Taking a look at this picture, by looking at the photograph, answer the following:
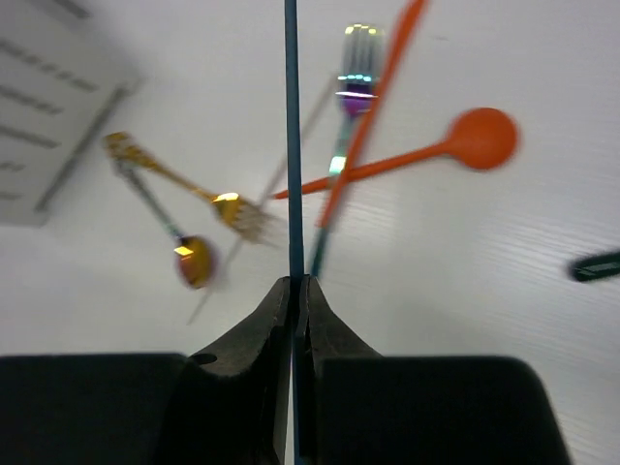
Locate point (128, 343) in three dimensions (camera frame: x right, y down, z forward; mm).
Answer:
(-166, 98, 344)

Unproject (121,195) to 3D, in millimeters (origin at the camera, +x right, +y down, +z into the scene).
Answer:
(-178, -37, 356)

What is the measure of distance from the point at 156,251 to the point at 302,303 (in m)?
0.264

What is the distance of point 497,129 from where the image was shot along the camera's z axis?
0.239m

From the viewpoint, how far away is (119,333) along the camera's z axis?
0.348 metres

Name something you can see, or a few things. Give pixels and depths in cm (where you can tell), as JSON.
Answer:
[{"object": "dark blue stick", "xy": [291, 136]}, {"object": "orange spoon", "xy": [480, 139], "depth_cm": 24.1}]

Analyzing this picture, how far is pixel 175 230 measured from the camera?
33.1 cm

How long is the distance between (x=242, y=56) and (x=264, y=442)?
12.51 inches

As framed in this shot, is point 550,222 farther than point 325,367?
Yes

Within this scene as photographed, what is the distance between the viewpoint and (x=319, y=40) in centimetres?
29.5

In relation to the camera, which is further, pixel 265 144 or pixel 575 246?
pixel 265 144

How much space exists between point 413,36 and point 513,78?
0.075 meters

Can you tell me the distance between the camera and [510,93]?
0.245 m

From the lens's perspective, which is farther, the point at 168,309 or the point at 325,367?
the point at 168,309

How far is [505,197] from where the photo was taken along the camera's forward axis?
0.243m

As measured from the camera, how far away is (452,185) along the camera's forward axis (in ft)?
0.834

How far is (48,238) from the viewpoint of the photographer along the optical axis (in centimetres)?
38.8

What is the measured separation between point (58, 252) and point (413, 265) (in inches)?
13.62
